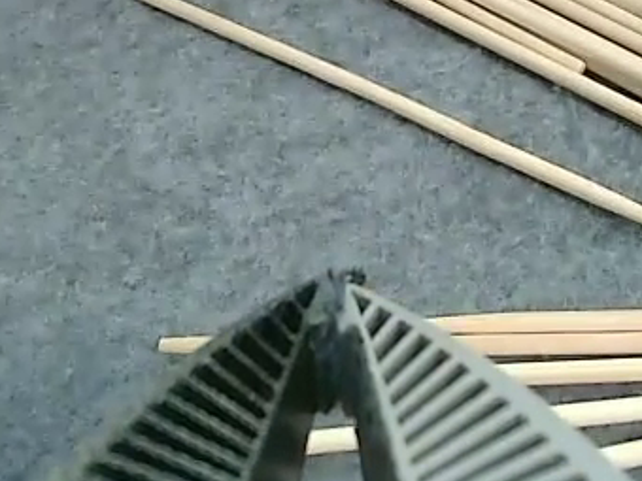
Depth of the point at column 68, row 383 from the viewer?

23.6 cm

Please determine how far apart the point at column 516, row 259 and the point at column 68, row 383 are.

12.4 cm

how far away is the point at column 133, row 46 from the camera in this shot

29.5 cm

